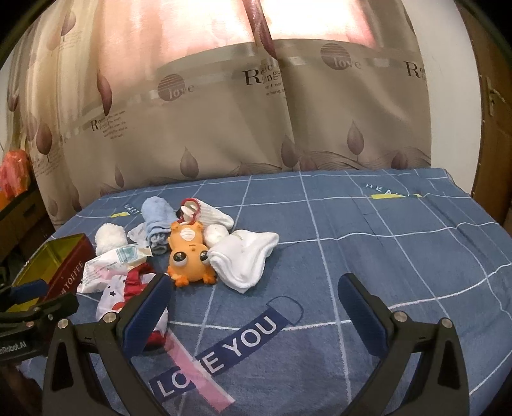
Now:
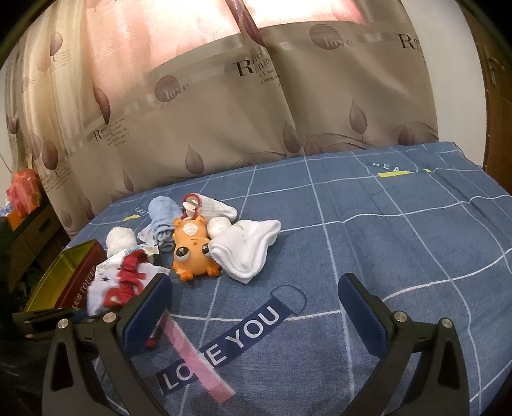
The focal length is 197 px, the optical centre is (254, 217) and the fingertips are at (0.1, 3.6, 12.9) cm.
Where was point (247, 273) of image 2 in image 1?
[245, 283]
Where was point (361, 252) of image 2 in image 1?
[355, 268]
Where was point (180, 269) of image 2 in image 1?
[175, 274]
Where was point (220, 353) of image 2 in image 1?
[218, 361]
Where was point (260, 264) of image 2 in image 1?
[259, 275]
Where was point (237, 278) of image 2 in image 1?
[234, 287]
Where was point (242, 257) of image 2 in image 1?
[242, 267]
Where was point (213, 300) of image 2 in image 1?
[209, 308]
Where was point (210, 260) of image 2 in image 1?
[207, 267]
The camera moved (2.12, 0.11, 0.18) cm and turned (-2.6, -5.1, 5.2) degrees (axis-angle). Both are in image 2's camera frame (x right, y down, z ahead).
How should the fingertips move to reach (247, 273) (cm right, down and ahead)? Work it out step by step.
In image 1: (245, 283)
Lens distortion: small
With the camera's turn undone = (245, 283) rotated by (2.6, 5.1, -5.2) degrees = (268, 273)
Shift in x = 268 - 247 = 21 px
Pixels from centre = 268 - 254 = 14 px
Depth = (focal length * move right - pixels from centre * move ahead) / shift = (197 * 2.12 - 14 * 0.18) / 21 = (417.64 - 2.52) / 21 = 415.12 / 21 = 19.8 cm
Right of the camera: about -0.8 cm
Down from the camera: about 5.8 cm
Offset = (right, down, depth) - fingertips = (-0.8, 5.8, 19.8) - (0.1, 3.6, 12.9) = (-0.9, 2.2, 6.9) cm
Would the fingertips close on that exact spot? no
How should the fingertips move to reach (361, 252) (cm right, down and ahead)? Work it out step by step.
In image 1: (355, 268)
Lens distortion: too large to triangulate
Depth by eye: about 19.0 cm
Right of the camera: about 11.6 cm
Down from the camera: about 3.8 cm
Offset = (right, down, depth) - fingertips = (11.6, 3.8, 19.0) - (0.1, 3.6, 12.9) = (11.5, 0.2, 6.1) cm
Would the fingertips close on that exact spot? no
